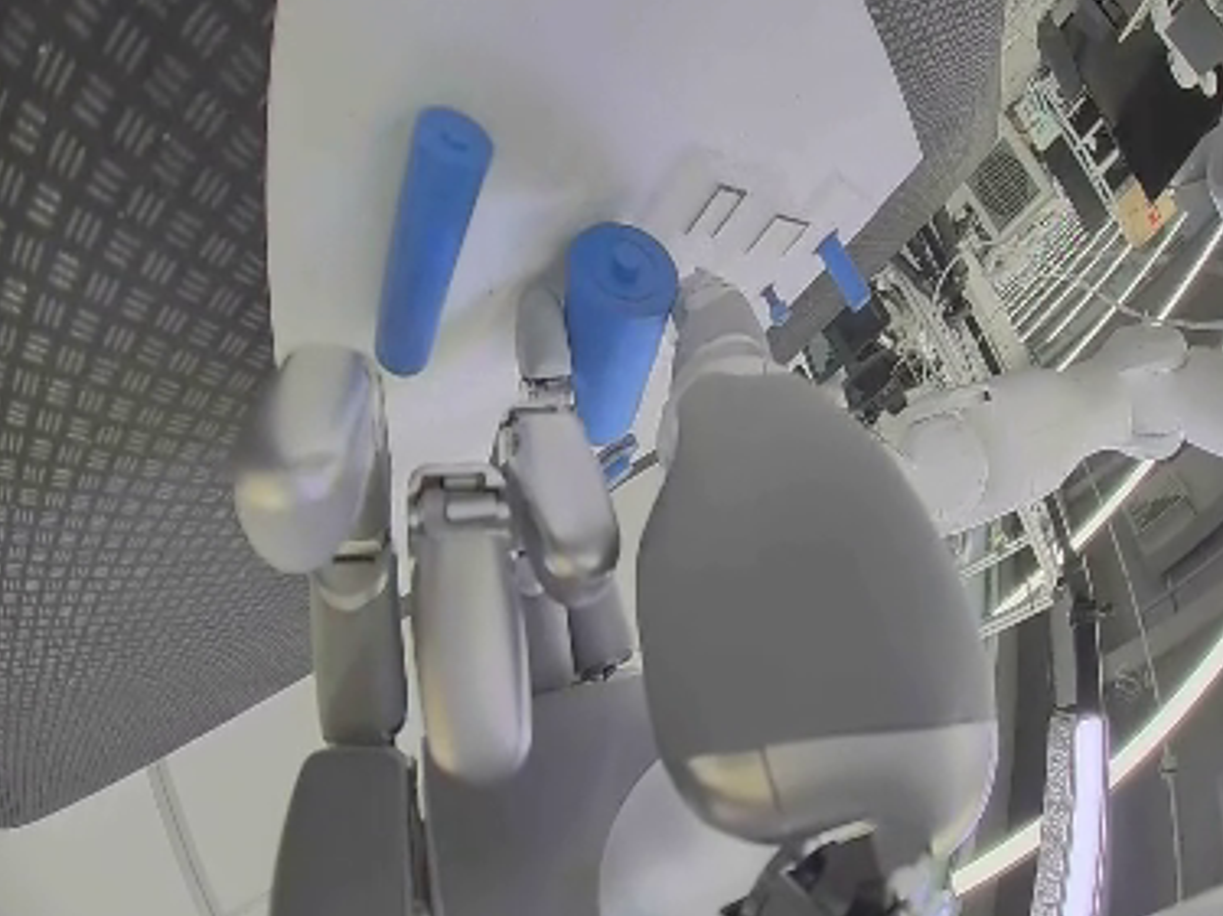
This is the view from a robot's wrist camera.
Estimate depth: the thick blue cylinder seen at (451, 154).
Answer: 2.5 inches.
